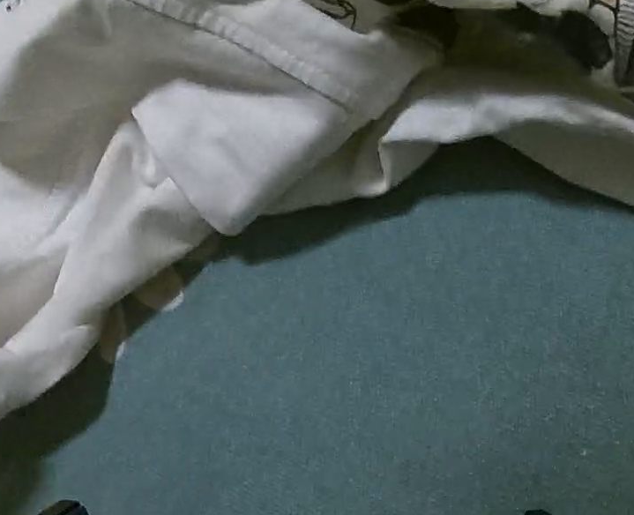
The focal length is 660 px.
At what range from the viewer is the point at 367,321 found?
0.596 feet

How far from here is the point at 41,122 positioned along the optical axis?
0.229 metres

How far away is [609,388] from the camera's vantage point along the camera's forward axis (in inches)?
5.70

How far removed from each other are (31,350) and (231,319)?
0.075 metres

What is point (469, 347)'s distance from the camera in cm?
16.6

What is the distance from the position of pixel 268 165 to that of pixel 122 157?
2.48 inches

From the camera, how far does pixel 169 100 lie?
0.682 ft

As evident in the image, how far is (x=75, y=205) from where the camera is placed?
23.8 centimetres

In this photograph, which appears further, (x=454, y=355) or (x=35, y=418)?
(x=35, y=418)

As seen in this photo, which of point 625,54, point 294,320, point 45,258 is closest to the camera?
point 625,54

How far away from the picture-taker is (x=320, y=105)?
184mm

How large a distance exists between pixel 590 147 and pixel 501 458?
83 millimetres

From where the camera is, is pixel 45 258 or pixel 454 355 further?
pixel 45 258

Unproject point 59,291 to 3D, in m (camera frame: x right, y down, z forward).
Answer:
(-0.091, 0.010, 0.221)

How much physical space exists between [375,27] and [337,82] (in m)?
0.019

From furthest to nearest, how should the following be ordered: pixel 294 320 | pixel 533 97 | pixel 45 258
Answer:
pixel 45 258
pixel 294 320
pixel 533 97

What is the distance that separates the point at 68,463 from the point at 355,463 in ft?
0.343

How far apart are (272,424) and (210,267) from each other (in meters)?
0.062

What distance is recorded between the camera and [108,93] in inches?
8.59

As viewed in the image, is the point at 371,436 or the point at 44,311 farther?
the point at 44,311

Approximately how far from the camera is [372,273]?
0.188 meters

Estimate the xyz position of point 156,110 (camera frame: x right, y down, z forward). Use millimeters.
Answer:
(-52, -49, 209)

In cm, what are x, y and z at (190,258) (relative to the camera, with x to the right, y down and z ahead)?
(-4.3, 0.0, 22.1)
